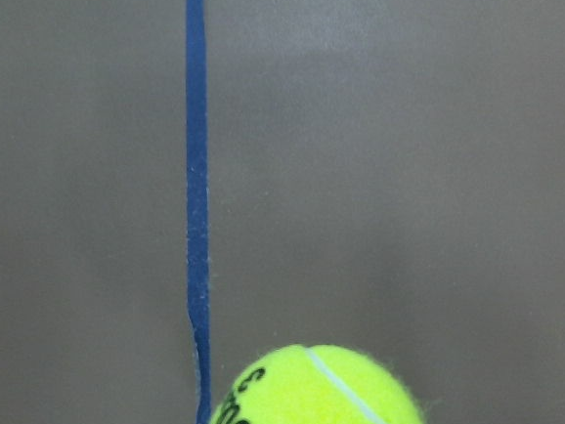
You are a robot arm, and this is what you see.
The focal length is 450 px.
- Say how far the surface at (536,306) is from the surface at (26,91).
a) 517 mm
b) 1943 mm
c) 1002 mm
d) 266 mm
- d) 266 mm
- Looking at this photo, what's the depth of the surface at (407,145)?
a) 106 mm
b) 466 mm
c) 222 mm
- c) 222 mm
- What is the true 3D distance from the surface at (330,37) to the surface at (93,172)?
a) 49 mm
b) 135 mm
c) 81 mm
d) 225 mm
- b) 135 mm
- What's the range from the camera to the surface at (96,323)?
a) 366 mm
b) 206 mm
c) 653 mm
- b) 206 mm
- How far does the surface at (330,37) lie from the point of view of this shot?
a) 497 mm
b) 49 mm
c) 230 mm
d) 106 mm
- c) 230 mm
- Camera-to-surface at (325,202) range?
a) 68 mm
b) 388 mm
c) 217 mm
d) 121 mm
- c) 217 mm
